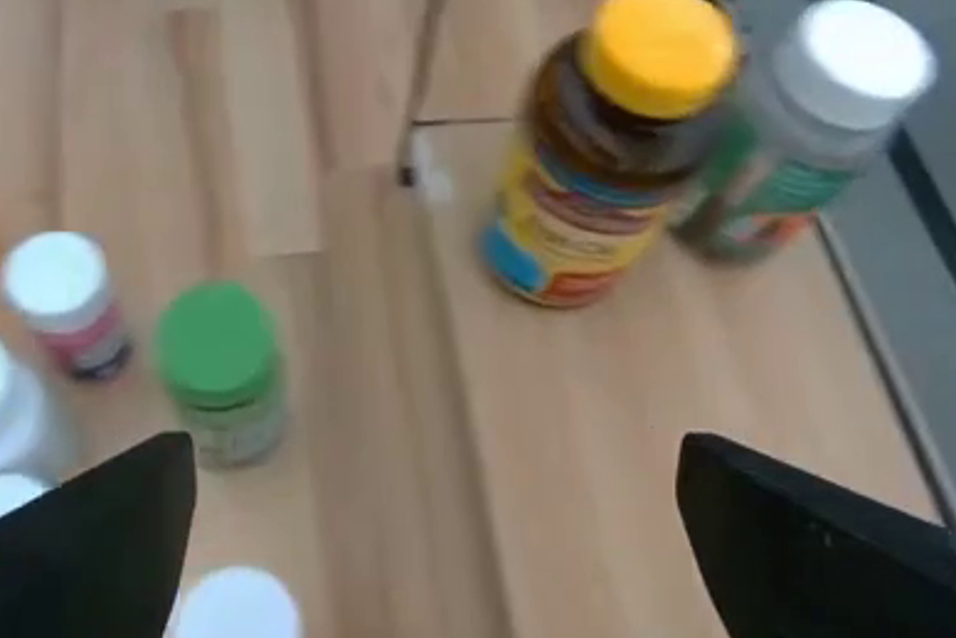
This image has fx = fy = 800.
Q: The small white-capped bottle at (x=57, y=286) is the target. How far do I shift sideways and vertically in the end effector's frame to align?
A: 5.3 in to the left; 1.6 in down
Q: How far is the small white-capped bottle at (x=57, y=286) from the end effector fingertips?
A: 9.8 in
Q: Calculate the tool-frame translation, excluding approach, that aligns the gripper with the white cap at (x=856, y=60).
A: 6.6 in to the right; 1.7 in up
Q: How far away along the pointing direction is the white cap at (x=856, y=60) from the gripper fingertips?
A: 8.4 in
